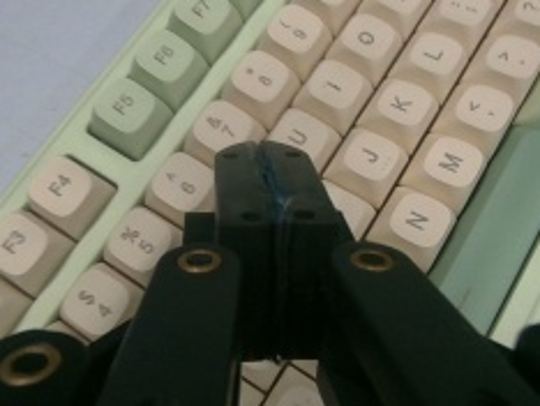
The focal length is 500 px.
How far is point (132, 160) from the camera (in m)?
0.14
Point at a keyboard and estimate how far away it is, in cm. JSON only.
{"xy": [453, 63], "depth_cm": 14.1}
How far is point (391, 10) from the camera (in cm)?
14.8
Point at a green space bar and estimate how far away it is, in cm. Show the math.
Position in the image: (504, 217)
Opposite edges: (469, 208), (534, 242)
Size in the image = √((534 - 469)² + (242 - 208)²) = 73 px
Physical size ≈ 1.8 cm
Distance = focal length × physical size / size in the image = 500 × 1.8 / 73 = 12.3 cm
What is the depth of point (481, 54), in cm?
14.3
